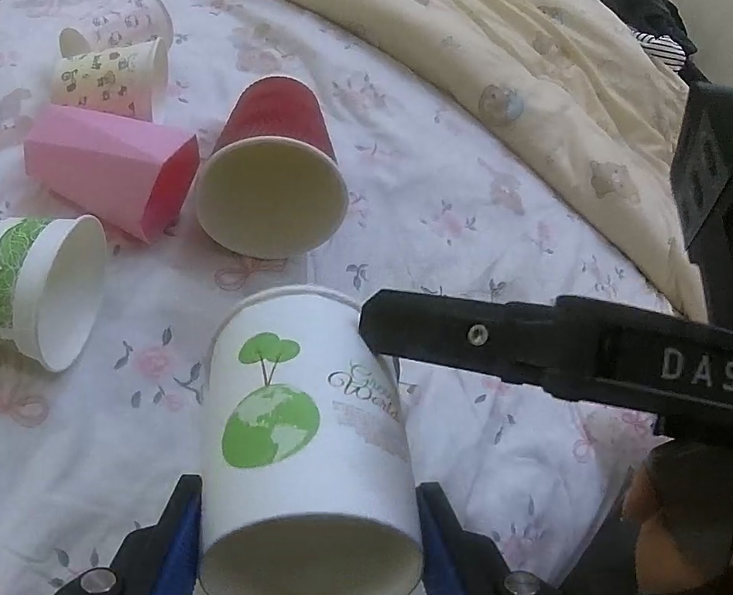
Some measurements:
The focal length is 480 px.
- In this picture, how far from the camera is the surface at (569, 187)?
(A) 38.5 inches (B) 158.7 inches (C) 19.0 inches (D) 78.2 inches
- C
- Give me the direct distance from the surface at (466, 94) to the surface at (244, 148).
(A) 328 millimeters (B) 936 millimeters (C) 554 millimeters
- A
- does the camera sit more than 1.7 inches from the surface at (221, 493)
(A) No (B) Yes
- B
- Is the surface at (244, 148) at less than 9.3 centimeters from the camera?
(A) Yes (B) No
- B
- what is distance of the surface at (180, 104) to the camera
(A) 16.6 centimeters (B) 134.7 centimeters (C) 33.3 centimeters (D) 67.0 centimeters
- C
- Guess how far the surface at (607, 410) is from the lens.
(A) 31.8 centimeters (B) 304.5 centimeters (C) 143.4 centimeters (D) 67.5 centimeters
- A
